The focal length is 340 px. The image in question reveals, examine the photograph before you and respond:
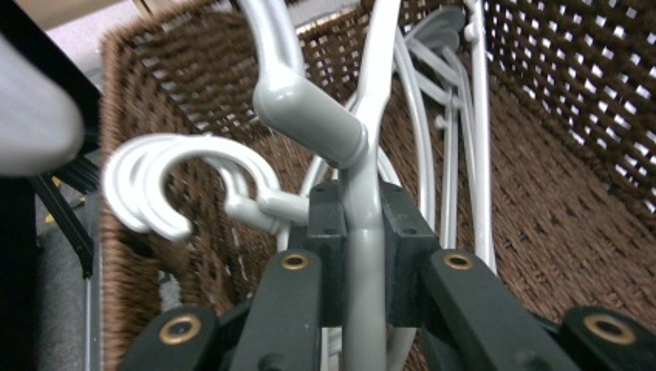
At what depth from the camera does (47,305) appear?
97.2 cm

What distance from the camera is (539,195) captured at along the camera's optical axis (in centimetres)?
21.9

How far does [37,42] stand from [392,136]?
3.385ft

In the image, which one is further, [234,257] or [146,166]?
[234,257]

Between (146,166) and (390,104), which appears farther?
(390,104)

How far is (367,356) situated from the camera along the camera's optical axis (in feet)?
0.257

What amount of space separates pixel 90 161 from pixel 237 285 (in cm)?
125.8

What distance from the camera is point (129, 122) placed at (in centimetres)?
18.0

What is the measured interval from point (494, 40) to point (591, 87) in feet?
0.290

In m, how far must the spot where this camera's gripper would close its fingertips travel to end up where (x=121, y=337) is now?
0.092

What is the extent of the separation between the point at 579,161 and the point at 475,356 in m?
0.229

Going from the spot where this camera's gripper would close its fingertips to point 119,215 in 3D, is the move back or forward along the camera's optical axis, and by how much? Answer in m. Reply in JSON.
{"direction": "forward", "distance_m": 0.021}

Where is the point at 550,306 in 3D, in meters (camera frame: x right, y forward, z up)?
(0.124, 0.186, -0.068)

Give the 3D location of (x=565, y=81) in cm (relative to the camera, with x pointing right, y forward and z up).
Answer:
(15.2, 21.3, 6.7)

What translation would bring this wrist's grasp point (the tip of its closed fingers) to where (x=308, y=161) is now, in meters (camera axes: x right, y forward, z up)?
(-0.025, 0.156, 0.027)

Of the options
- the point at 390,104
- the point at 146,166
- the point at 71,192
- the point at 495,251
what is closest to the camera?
the point at 146,166

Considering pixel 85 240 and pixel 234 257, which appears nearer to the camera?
pixel 234 257

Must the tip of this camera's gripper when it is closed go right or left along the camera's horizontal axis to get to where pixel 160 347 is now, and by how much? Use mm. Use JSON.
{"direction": "left", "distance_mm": 37}

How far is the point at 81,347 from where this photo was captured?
2.932ft

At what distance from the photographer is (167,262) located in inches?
6.21

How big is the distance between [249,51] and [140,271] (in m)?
0.171

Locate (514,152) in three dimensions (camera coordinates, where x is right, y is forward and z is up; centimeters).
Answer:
(13.2, 23.7, 2.4)

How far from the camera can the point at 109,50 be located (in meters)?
0.199

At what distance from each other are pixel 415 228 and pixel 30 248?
126.8 cm

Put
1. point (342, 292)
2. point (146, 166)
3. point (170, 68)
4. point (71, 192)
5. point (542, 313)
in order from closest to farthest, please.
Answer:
point (342, 292) < point (146, 166) < point (542, 313) < point (170, 68) < point (71, 192)

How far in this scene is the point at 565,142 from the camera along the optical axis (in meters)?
0.231

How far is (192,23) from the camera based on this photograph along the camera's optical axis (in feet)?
0.707
